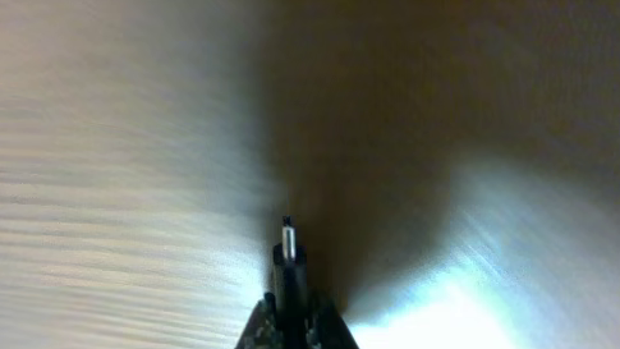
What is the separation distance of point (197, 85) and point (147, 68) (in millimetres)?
10

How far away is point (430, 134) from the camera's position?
0.242 ft

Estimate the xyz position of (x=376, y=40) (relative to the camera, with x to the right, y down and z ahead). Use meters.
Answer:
(0.011, -0.022, 0.069)

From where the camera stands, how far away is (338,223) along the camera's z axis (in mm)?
85

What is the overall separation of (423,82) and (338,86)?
0.014 metres

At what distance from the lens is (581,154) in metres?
0.071

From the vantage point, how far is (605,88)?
66 millimetres

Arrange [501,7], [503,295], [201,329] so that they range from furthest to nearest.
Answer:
1. [201,329]
2. [503,295]
3. [501,7]

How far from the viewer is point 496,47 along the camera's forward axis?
0.066m

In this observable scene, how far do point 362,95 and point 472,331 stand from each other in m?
0.057

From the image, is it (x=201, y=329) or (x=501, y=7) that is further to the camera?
(x=201, y=329)

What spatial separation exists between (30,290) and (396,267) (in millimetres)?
104

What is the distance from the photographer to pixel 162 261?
9.9 cm

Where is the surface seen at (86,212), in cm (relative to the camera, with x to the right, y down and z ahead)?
(-5.4, 0.9, 9.7)

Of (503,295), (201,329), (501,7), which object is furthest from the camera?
(201,329)

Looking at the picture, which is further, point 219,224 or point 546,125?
point 219,224

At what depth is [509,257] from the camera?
8.1 centimetres

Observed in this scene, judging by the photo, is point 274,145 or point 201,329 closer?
point 274,145

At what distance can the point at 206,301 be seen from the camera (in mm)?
101

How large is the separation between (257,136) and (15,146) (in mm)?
60

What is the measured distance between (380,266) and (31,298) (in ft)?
0.335

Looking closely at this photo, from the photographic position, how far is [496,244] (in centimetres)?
8.0

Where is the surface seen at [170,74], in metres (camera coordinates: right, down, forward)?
(-0.027, -0.019, 0.078)
